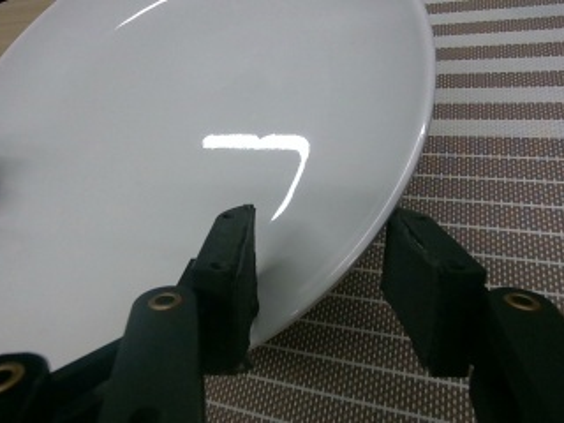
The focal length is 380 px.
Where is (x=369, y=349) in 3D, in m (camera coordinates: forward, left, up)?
(0.146, -0.033, -0.053)

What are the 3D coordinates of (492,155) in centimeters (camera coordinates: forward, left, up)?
(17.5, -9.8, 2.6)

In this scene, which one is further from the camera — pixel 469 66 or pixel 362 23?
pixel 469 66

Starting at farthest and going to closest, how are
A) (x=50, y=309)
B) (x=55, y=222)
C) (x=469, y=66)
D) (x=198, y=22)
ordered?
(x=469, y=66)
(x=198, y=22)
(x=55, y=222)
(x=50, y=309)

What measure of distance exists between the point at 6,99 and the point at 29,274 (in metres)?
0.100

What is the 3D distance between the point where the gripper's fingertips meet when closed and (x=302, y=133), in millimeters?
33

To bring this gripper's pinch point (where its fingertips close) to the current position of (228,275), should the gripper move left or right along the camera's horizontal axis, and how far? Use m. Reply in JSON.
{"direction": "left", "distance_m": 0.021}

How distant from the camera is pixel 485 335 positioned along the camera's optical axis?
2.65 inches

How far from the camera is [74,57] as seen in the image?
184mm

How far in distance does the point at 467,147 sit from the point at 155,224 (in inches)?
5.71

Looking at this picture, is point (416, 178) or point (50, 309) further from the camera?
point (416, 178)

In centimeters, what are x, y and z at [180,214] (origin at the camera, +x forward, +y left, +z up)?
(13.1, 3.4, -0.1)

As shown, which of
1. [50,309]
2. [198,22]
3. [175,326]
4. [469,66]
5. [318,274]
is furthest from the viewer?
[469,66]

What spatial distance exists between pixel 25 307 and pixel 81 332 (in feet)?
0.084

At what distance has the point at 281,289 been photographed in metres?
0.090

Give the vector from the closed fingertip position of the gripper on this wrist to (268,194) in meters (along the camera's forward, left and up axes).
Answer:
(0.004, 0.015, 0.011)

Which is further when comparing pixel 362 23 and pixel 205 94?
pixel 205 94

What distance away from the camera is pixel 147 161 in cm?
15.5

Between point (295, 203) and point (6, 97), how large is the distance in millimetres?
157

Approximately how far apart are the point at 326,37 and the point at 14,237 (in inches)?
5.21

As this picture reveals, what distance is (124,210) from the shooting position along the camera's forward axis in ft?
0.462

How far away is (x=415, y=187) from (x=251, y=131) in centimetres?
8.5

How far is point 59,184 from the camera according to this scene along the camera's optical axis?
0.523 feet

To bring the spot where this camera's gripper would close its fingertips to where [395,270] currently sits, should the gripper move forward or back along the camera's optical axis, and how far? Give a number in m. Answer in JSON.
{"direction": "back", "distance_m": 0.026}

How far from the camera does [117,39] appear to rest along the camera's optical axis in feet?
0.602

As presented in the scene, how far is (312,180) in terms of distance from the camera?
0.352 ft

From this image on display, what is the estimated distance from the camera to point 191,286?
2.89 inches
